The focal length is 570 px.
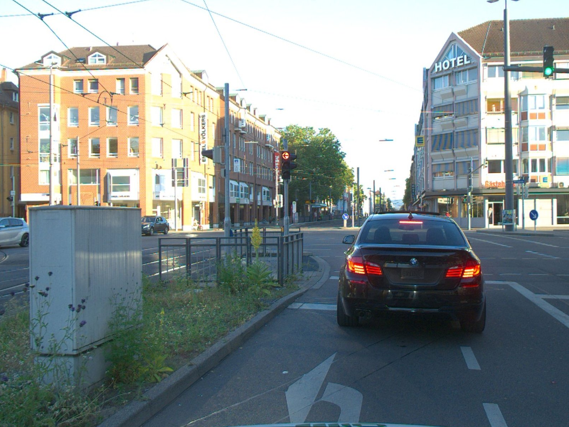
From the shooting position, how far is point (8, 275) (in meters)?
15.6

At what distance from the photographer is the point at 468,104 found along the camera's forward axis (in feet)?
192

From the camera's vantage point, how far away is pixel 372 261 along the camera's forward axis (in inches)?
261

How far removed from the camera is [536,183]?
5649 centimetres

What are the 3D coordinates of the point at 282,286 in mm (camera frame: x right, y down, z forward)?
(-29, 1367, 11348)

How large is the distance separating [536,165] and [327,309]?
5468 cm

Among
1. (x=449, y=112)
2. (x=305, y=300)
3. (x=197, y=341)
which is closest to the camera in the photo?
(x=197, y=341)

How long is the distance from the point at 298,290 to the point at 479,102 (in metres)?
51.9

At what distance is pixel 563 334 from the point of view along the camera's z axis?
7.20m

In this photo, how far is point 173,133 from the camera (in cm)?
6498

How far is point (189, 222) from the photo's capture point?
6599 centimetres

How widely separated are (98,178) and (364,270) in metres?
61.2

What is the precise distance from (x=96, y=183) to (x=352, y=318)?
6101 centimetres

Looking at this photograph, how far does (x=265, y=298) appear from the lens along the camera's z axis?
977 centimetres

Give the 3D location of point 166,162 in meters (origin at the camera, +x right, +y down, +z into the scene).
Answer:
(-13.12, -5.42, 64.55)

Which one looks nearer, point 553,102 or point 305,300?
point 305,300

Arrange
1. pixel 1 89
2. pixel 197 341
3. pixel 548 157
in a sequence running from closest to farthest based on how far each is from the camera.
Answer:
1. pixel 197 341
2. pixel 548 157
3. pixel 1 89

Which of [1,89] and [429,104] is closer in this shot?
[429,104]

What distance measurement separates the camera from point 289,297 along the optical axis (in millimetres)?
9641

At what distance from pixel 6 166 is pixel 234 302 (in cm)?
7343

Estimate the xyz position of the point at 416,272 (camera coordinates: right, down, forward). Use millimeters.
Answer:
(1517, 647, 6555)

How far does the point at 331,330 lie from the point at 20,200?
63143 millimetres
